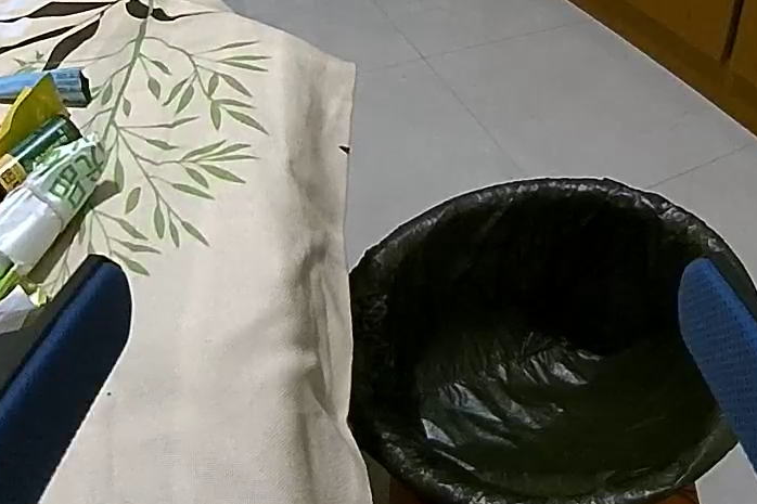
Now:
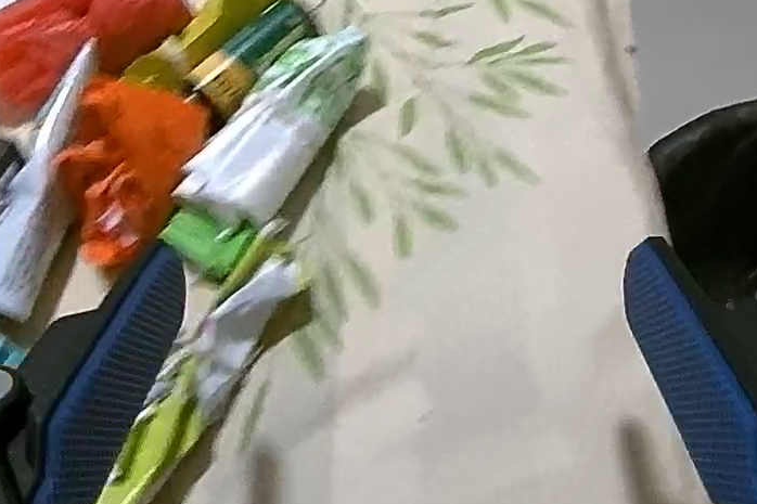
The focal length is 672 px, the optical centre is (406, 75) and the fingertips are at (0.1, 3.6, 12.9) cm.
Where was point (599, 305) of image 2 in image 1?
[229, 324]
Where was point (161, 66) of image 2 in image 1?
out of view
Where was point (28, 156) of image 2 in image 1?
out of view
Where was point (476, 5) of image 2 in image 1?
[200, 118]
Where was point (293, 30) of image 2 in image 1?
[60, 138]
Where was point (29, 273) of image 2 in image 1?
out of view
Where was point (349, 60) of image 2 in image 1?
[88, 159]
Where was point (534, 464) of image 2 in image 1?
[170, 426]
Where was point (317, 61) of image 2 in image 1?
[63, 159]
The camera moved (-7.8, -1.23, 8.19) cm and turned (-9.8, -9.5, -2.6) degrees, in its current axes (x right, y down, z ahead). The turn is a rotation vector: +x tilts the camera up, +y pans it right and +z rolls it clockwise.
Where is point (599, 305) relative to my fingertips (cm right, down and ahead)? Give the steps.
Match in image 1: (229, 324)
Lens distortion: too large to triangulate
Estimated depth ~ 16.5 cm
Right of the camera ~ 5.1 cm
Down from the camera ~ 6.1 cm
Offset = (right, down, depth) - fingertips = (5.1, 6.1, 16.5) - (0.1, 3.6, 12.9) = (5.0, 2.5, 3.6) cm
Is that point where the fingertips would close? no
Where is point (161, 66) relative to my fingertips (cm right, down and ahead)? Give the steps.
Match in image 1: out of view, so can't triangulate
Estimated depth ~ 22.9 cm
Right of the camera ~ -8.8 cm
Down from the camera ~ -0.3 cm
Offset = (right, down, depth) - fingertips = (-8.8, -0.3, 22.9) - (0.1, 3.6, 12.9) = (-8.9, -3.9, 10.0) cm
Is that point where the fingertips would close? no
